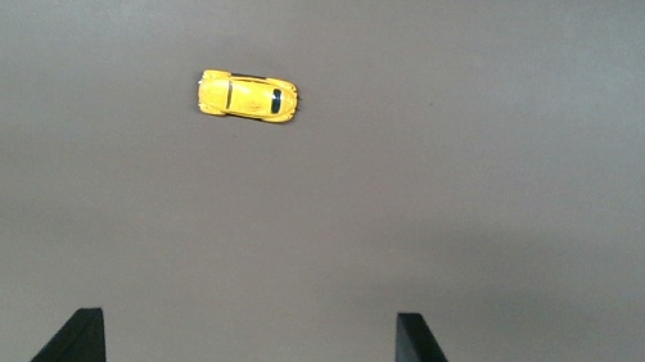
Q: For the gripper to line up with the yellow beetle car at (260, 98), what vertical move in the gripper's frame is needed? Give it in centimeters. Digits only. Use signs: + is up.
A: 6.3
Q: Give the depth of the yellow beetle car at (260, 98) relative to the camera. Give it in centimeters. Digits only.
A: 52.2
